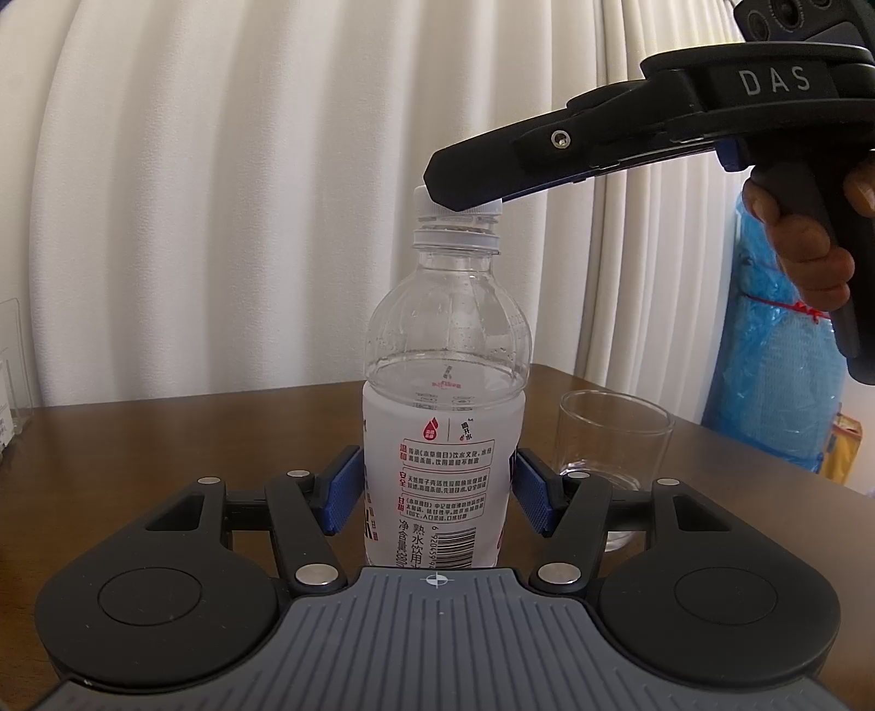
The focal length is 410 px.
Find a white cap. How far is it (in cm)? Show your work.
Position in the image: (442, 228)
Edge pixels: (417, 215), (495, 222)
Span in pixels = √((495 − 417)² + (222 − 215)²) = 78 px
True span ≈ 2.5 cm
Distance from the camera = focal length × true span / span in pixels = 410 × 2.5 / 78 = 13.1 cm
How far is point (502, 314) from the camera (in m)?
0.13
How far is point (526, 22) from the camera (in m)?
0.51
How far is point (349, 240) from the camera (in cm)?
50.2
